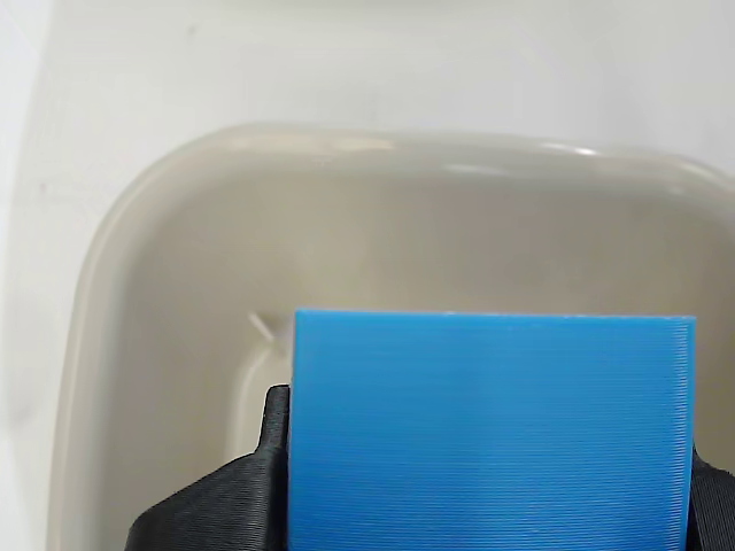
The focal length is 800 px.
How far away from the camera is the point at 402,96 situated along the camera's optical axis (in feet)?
0.985

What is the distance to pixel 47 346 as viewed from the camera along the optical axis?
0.273 m

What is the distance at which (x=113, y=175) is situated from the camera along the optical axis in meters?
0.293

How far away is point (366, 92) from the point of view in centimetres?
30.1

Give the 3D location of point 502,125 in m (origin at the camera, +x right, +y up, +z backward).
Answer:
(0.043, 0.058, -0.296)

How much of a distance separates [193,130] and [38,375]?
0.114m

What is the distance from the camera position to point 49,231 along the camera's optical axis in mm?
287

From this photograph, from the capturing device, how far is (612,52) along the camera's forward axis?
0.306 m

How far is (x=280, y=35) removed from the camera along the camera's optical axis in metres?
0.310

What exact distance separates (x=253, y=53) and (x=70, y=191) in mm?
93

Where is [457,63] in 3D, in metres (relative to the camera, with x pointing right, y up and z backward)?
(0.027, 0.086, -0.304)

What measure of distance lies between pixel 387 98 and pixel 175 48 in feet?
0.309

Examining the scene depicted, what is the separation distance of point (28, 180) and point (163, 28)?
0.288 ft

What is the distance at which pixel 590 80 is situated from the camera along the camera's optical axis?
0.302 metres

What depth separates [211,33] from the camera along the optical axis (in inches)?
12.26

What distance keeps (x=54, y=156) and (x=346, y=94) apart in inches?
4.87

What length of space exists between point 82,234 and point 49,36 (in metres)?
0.106

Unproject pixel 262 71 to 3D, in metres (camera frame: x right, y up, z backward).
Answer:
(-0.051, 0.083, -0.305)
